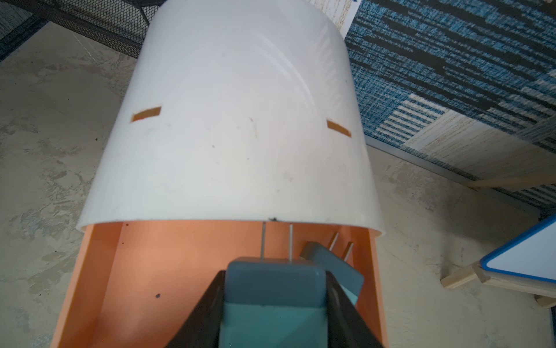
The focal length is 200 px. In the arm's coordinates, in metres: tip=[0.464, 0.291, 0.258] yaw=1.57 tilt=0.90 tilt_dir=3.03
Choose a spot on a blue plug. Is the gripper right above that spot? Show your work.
Blue plug: pixel (272, 301)
Spot straight below the gripper: (276, 283)
Error right in the image ≈ -0.003 m
Error up in the image ≈ -0.005 m
Image right, in the arm's axes = (cos(yaw), sin(yaw)) = (cos(1.57), sin(1.57)) = (0.001, 1.000)
Image up, in the arm's axes = (-sin(yaw), cos(yaw)) = (-1.000, 0.001)
Move = error right × image right + error up × image up = -0.003 × (0.001, 1.000) + (-0.005) × (-1.000, 0.001) = (0.005, -0.003) m
New position = tip + move = (0.464, 0.291) + (0.005, -0.003) = (0.469, 0.288) m
Length of the move = √(0.005² + (-0.003)²) = 0.006 m
Lined up (within 0.02 m)? 0.006 < 0.02, so yes
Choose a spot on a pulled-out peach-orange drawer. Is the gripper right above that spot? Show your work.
Pulled-out peach-orange drawer: pixel (168, 265)
Spot straight below the gripper: (276, 283)
Error right in the image ≈ -0.073 m
Error up in the image ≈ 0.008 m
Image right, in the arm's axes = (cos(yaw), sin(yaw)) = (cos(1.57), sin(1.57)) = (0.001, 1.000)
Image up, in the arm's axes = (-sin(yaw), cos(yaw)) = (-1.000, 0.001)
Move = error right × image right + error up × image up = -0.073 × (0.001, 1.000) + 0.008 × (-1.000, 0.001) = (-0.008, -0.073) m
New position = tip + move = (0.464, 0.291) + (-0.008, -0.073) = (0.456, 0.218) m
Length of the move = √((-0.008)² + (-0.073)²) = 0.073 m
Lined up (within 0.02 m)? 0.073 ≥ 0.02, so no
